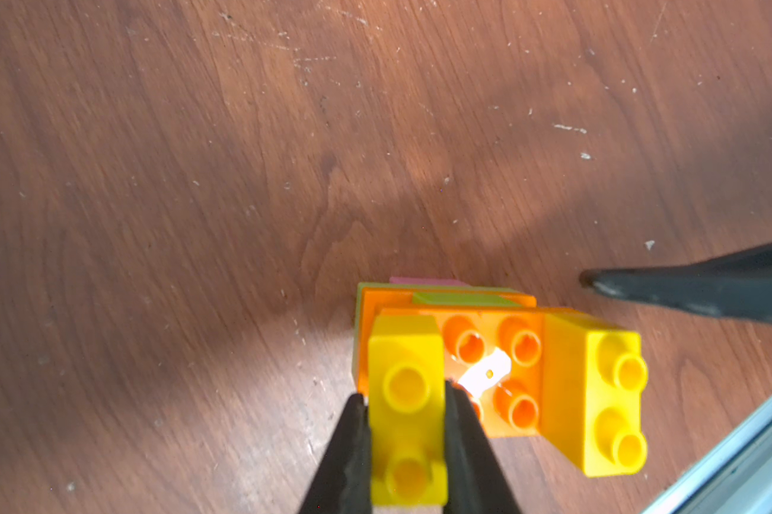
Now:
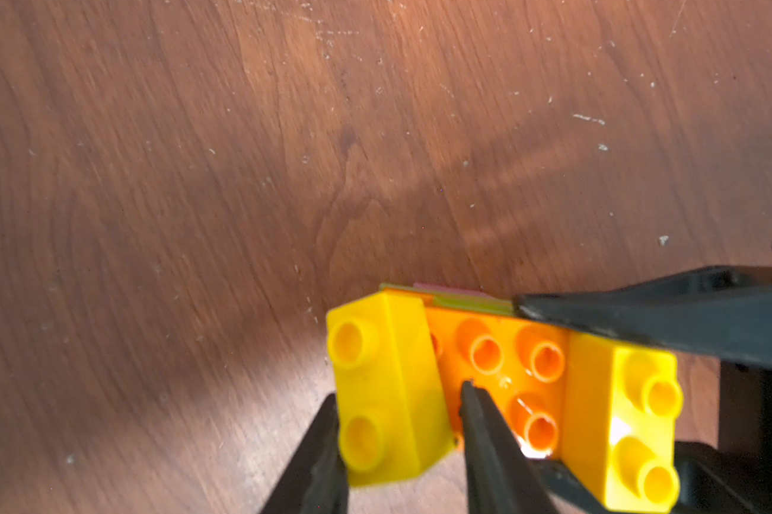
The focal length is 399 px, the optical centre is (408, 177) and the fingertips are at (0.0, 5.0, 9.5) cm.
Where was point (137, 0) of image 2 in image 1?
[117, 40]
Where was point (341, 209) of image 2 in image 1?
[325, 232]
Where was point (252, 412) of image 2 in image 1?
[244, 433]
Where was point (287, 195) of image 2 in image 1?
[271, 222]
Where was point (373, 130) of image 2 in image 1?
[353, 153]
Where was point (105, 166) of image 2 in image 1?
[93, 203]
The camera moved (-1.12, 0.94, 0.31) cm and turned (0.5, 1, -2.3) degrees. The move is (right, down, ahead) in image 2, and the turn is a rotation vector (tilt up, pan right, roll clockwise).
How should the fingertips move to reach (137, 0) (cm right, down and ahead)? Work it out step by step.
In image 1: (117, 40)
Lens distortion: small
With the camera's turn undone = (117, 40) rotated by (-0.5, -1, 2.3) degrees = (113, 30)
Parallax in y = 30 - 0 = 30 px
Pixels from centre = 30 - 177 = -147 px
Depth = (focal length · move down - pixels from centre · move ahead) / parallax = (399 · 0.94 - (-147) · 0.31) / 30 = (375.06 - (-45.57)) / 30 = 420.63 / 30 = 14.0 cm
Right of the camera ≈ -9.5 cm
Down from the camera ≈ -5.9 cm
From the fingertips = (right, down, depth) - fingertips = (-9.5, -5.9, 14.0) - (0.0, 5.0, 9.5) = (-9.5, -10.9, 4.5) cm
Between the fingers? no
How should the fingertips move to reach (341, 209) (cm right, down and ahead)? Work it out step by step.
In image 1: (325, 232)
Lens distortion: small
With the camera's turn undone = (325, 232) rotated by (-0.5, -1, 2.3) degrees = (315, 232)
Parallax in x = 315 - 341 = -26 px
Pixels from centre = 315 - 408 = -93 px
Depth = (focal length · move right - pixels from centre · move ahead) / parallax = (399 · (-1.12) - (-93) · 0.31) / (-26) = (-446.88 - (-28.83)) / (-26) = -418.05 / (-26) = 16.1 cm
Right of the camera = (x - centre x) · depth / focal length = (341 - 408) · 16.1 / 399 = -2.7 cm
Down from the camera = (y - centre y) · depth / focal length = (209 - 177) · 16.1 / 399 = 1.3 cm
From the fingertips = (right, down, depth) - fingertips = (-2.7, 1.3, 16.1) - (0.0, 5.0, 9.5) = (-2.7, -3.7, 6.6) cm
Between the fingers? no
